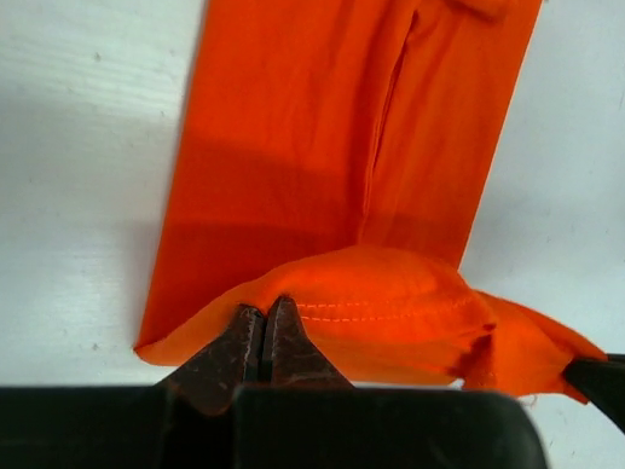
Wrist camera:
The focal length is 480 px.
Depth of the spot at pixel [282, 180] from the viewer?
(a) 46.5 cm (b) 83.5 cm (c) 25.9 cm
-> c
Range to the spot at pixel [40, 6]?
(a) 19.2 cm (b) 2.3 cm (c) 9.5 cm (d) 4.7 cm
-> a
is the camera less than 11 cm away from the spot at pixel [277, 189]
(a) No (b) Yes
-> a
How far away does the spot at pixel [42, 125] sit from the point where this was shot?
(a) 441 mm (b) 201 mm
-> b
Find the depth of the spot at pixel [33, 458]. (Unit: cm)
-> 3.0 cm
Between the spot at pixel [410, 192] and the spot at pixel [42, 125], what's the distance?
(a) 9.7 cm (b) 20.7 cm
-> b
